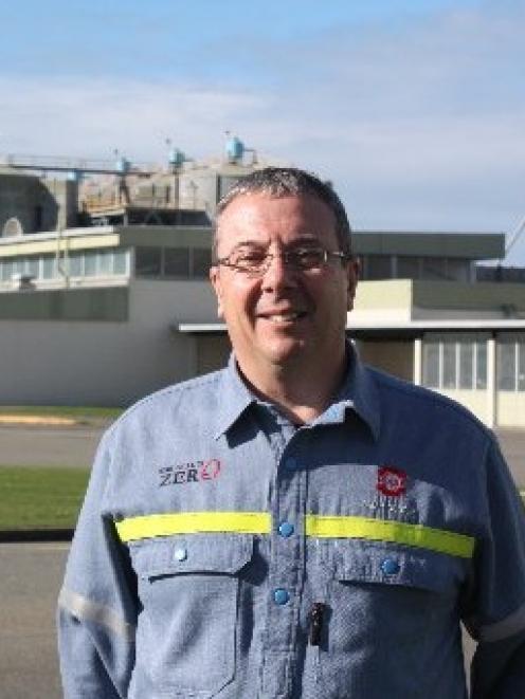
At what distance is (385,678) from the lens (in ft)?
10.5

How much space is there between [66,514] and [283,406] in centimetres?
1594

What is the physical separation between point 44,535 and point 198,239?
50824 mm

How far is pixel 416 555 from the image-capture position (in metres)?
3.27

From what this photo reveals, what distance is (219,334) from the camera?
62344 millimetres

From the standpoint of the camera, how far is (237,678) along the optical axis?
3225mm

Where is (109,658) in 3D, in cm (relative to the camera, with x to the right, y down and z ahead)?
(-30, 60, 349)

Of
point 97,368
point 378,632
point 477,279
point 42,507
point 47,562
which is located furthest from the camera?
point 477,279

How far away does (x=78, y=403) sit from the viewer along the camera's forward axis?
6216 centimetres

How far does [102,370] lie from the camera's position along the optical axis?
62250 millimetres

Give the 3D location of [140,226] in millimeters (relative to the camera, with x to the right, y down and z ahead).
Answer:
(-4760, -4781, 70000)

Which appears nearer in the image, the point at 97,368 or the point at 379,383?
the point at 379,383

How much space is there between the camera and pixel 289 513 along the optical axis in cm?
328

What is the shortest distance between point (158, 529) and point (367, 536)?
400 millimetres

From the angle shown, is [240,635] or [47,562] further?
[47,562]

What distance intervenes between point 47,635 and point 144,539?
8013 mm

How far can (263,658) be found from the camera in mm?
3221

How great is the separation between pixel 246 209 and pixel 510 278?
2930 inches

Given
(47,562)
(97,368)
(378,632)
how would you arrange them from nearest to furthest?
1. (378,632)
2. (47,562)
3. (97,368)

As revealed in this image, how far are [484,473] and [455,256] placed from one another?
68.5 m

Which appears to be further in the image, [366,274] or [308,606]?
[366,274]

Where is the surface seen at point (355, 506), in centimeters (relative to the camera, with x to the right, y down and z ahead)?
(17, 28, 327)

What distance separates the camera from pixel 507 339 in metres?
51.9
